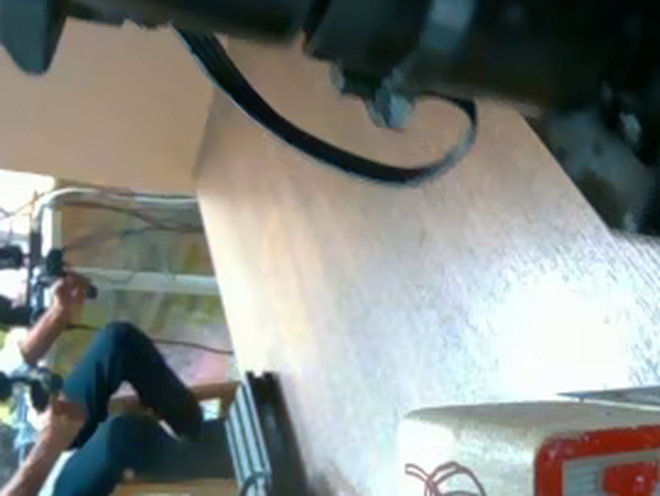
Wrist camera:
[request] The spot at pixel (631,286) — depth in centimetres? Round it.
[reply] About 27 centimetres
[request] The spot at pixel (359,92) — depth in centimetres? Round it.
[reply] About 16 centimetres
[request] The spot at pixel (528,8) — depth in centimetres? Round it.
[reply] About 13 centimetres
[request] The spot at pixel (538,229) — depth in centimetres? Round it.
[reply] About 32 centimetres
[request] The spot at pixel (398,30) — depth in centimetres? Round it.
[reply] About 14 centimetres
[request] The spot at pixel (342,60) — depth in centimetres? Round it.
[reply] About 14 centimetres
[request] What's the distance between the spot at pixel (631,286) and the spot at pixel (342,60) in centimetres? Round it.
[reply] About 17 centimetres
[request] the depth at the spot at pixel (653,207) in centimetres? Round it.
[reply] About 13 centimetres
